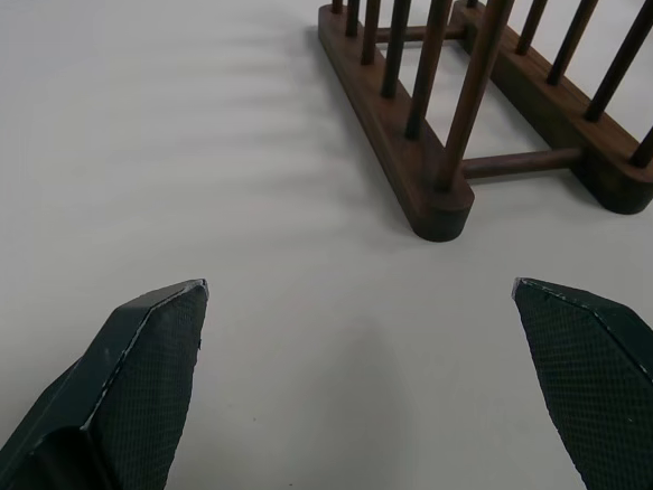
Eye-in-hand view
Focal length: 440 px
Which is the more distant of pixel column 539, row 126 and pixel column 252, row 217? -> Pixel column 539, row 126.
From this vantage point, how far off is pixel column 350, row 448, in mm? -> About 125 mm.
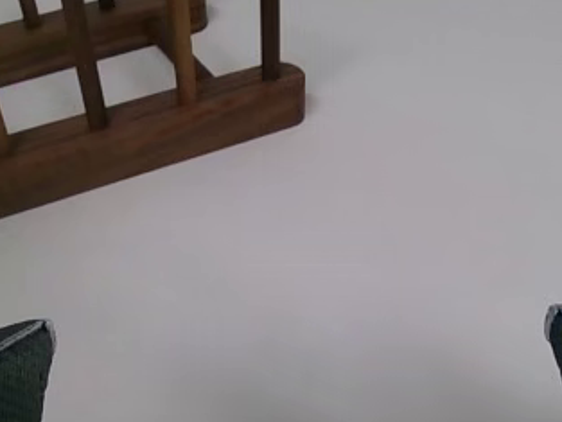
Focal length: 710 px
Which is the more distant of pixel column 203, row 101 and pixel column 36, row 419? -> Pixel column 203, row 101.
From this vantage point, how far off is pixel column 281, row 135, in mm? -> About 312 mm.
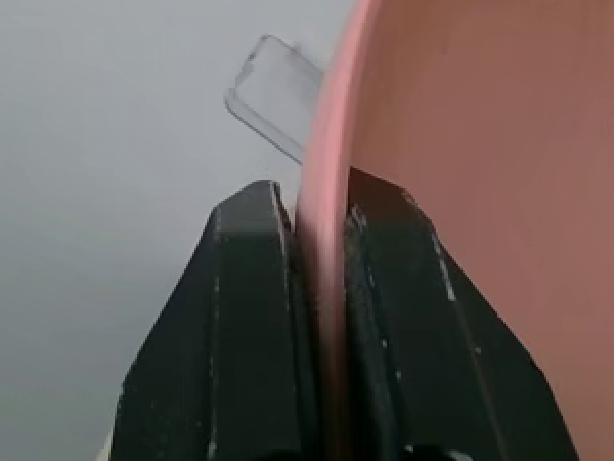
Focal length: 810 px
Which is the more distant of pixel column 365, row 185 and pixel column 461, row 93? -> Pixel column 461, row 93.
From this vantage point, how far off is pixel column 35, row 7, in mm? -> About 793 mm.
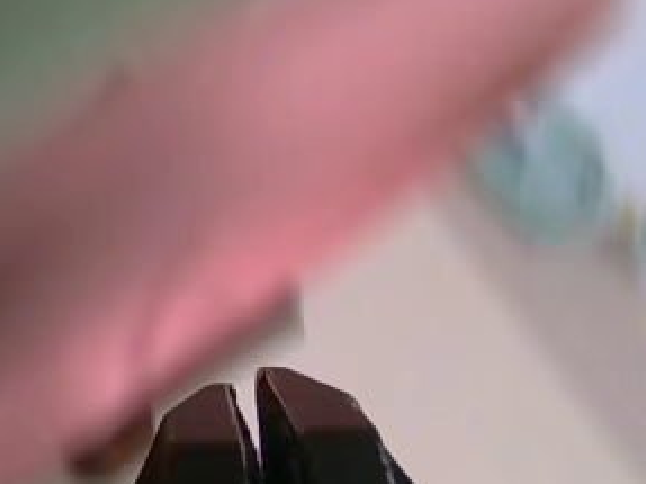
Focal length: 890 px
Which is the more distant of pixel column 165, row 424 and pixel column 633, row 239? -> Pixel column 633, row 239.
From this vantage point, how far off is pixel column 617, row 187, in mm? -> About 670 mm.
